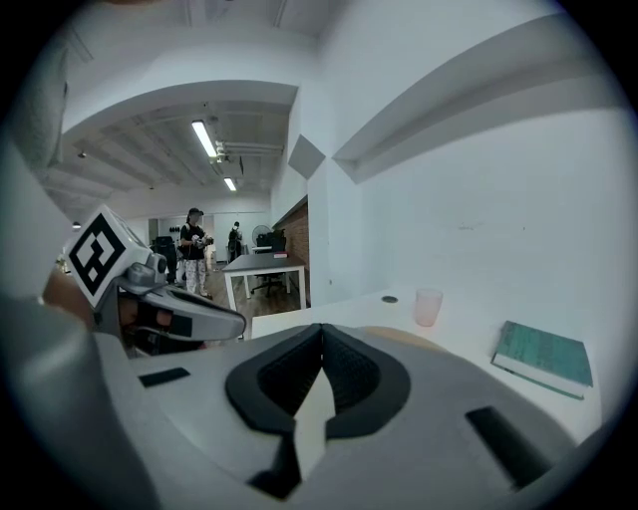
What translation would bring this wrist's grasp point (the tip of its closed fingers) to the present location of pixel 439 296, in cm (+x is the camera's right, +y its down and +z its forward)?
(33.5, 7.6, 23.1)

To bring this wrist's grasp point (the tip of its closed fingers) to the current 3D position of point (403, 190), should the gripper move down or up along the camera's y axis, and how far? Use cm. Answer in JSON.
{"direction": "up", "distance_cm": 29.8}

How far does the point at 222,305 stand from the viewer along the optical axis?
6.686 ft

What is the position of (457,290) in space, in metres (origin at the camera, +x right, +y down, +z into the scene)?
(0.450, 0.134, 0.380)

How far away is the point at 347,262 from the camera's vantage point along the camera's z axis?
87.0cm

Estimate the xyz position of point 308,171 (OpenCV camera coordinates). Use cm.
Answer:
(-8.2, -57.5, 103.3)

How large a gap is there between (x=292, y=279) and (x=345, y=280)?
7.291 feet

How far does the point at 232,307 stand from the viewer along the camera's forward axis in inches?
49.88

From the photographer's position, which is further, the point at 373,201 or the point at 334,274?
the point at 334,274

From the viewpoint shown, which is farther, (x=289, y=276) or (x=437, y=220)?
(x=289, y=276)

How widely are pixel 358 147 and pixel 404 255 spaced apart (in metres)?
0.581

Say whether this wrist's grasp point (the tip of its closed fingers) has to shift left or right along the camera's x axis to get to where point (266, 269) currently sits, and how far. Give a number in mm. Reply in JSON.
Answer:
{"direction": "left", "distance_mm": 499}

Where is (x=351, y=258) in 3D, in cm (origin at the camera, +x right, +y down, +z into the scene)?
(18.9, 5.3, 87.6)

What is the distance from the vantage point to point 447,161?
0.363 metres

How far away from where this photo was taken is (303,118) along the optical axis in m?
0.721

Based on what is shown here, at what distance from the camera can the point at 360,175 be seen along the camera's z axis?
798 mm

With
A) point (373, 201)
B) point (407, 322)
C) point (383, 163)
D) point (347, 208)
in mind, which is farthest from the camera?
point (347, 208)

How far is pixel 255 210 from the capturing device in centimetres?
459.6

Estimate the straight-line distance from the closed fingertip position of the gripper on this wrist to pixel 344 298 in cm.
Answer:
83.1

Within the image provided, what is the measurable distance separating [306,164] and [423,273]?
96.5 centimetres

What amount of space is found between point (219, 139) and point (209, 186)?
2.367 meters

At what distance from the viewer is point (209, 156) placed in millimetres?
2453

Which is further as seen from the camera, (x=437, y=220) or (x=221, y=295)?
(x=221, y=295)

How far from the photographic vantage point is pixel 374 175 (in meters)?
0.696

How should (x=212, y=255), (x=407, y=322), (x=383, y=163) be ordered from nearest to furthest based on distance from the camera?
1. (x=407, y=322)
2. (x=383, y=163)
3. (x=212, y=255)

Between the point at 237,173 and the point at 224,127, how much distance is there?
1592 millimetres

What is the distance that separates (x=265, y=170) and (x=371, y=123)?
450.8 cm
